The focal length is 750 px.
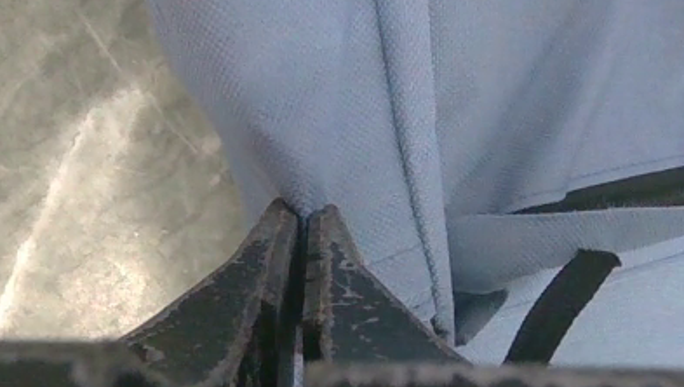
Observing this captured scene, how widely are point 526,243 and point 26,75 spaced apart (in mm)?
143

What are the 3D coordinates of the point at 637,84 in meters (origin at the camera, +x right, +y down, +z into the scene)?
(0.092, -0.034, 0.231)

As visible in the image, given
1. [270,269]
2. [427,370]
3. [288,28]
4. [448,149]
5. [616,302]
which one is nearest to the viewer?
[427,370]

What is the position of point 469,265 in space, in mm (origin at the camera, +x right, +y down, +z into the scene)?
(34, 19, 207)

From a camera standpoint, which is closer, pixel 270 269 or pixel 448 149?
pixel 270 269

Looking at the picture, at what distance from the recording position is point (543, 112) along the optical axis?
217mm

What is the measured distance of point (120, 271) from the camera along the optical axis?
22.2 cm

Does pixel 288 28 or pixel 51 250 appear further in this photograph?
pixel 51 250

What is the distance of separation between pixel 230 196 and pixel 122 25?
0.197 ft

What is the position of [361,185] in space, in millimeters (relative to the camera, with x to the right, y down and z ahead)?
(4, -2, 159)

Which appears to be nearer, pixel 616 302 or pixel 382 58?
pixel 382 58

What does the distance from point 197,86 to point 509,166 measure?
0.107 metres

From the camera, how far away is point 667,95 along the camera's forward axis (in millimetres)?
237

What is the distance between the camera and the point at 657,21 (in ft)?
0.746

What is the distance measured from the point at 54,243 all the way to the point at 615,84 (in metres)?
0.171

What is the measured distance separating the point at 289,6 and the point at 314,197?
0.123ft

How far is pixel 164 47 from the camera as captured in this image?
0.144 m

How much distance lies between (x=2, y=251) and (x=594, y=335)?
198 millimetres

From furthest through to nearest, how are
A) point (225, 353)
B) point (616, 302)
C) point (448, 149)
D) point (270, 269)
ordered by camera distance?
point (616, 302), point (448, 149), point (270, 269), point (225, 353)

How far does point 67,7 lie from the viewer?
195 millimetres

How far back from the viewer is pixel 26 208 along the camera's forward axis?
0.206 metres

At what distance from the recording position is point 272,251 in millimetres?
113

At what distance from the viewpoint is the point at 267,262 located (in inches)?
4.25
